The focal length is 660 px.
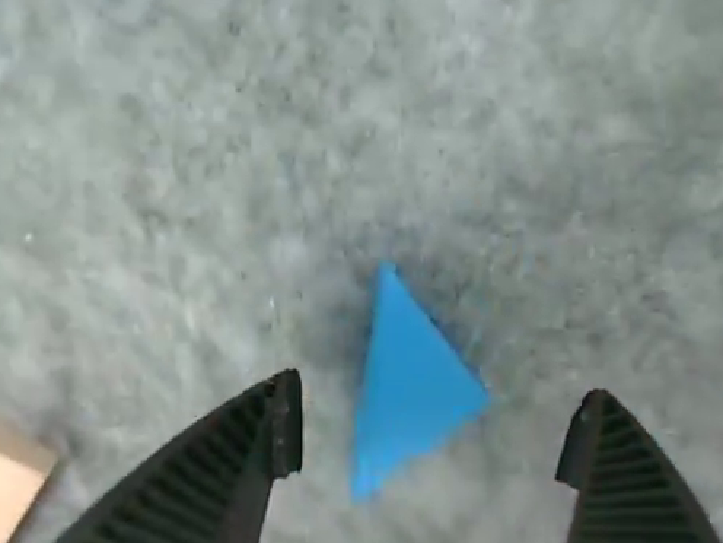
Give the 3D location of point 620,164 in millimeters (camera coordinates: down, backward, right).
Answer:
(-21, -131, 51)

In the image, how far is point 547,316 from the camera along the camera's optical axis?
137mm

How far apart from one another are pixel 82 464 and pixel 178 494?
0.054 meters

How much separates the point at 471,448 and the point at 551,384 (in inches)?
0.87

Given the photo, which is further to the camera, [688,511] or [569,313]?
[569,313]

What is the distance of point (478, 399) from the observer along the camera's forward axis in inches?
5.07

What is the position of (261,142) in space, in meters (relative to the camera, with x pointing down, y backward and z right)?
(-0.024, -0.125, -0.019)

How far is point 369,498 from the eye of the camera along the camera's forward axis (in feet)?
0.468

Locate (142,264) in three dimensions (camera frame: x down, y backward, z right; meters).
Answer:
(-0.001, -0.128, -0.043)

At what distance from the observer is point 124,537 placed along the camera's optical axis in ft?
0.278

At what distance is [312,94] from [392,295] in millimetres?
41

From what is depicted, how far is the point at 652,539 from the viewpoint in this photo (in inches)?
3.38

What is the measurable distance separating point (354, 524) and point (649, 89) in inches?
4.25

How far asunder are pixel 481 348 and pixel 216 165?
65mm

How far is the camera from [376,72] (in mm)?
124

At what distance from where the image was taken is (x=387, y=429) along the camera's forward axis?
5.09 inches

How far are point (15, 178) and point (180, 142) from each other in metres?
0.031

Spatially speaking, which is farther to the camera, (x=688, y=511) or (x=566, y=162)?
(x=566, y=162)

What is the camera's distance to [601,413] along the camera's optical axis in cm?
11.1

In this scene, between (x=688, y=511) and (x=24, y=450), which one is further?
(x=24, y=450)

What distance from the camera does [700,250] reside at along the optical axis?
136mm
